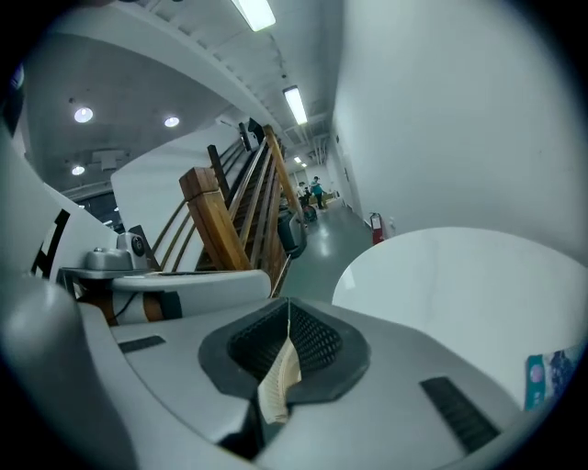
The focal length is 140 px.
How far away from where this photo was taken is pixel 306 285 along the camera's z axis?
1582 millimetres

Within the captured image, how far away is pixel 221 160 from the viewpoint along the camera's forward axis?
3.18 meters

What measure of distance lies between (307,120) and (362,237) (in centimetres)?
268.7

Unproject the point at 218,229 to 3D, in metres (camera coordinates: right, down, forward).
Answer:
(-0.437, -0.021, 0.773)

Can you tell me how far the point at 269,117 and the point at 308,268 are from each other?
271.9 centimetres

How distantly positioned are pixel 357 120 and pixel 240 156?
149.32 inches

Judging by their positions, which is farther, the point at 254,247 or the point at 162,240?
the point at 162,240

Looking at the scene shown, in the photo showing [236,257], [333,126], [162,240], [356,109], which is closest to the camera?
[236,257]

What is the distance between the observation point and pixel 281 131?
2.89 m

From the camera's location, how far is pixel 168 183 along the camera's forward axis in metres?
1.80

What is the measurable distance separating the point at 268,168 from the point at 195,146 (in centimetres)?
194.8

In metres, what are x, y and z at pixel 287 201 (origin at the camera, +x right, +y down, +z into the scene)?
(-0.097, -0.668, 2.862)

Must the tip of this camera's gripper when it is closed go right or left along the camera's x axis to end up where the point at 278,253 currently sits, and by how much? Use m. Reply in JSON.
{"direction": "left", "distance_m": 0.166}

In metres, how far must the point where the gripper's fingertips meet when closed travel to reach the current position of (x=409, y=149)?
1.11

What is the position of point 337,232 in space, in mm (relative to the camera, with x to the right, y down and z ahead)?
(931, -14, 2746)

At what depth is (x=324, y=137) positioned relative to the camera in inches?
142.63

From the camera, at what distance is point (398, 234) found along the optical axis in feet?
3.91

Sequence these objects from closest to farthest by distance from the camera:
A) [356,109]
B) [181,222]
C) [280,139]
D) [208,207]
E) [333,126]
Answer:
[208,207] < [356,109] < [181,222] < [333,126] < [280,139]

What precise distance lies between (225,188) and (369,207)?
9.819ft

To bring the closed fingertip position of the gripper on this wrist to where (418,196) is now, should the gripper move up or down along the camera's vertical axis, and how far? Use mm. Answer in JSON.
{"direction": "up", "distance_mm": 298}

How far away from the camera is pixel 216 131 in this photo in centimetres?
312.1

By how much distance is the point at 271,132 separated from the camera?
2.39 m

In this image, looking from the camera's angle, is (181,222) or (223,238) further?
(181,222)

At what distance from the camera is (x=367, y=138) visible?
122.4cm

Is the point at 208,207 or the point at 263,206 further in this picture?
the point at 263,206

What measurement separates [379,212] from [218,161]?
344.1 centimetres

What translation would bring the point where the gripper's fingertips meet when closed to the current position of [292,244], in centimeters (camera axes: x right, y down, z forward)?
(2.1, 12.6, 209.4)
